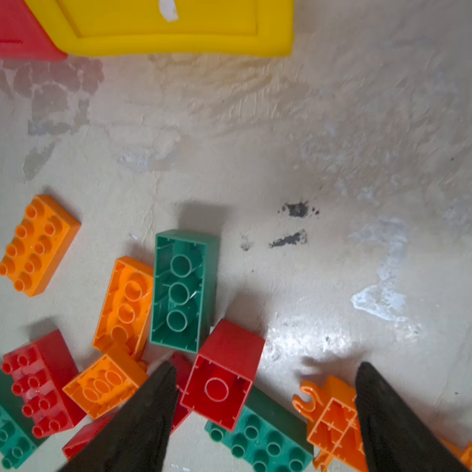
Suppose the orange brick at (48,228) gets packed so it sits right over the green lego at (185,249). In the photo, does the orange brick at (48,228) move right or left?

right

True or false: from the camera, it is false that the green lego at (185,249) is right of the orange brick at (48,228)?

false

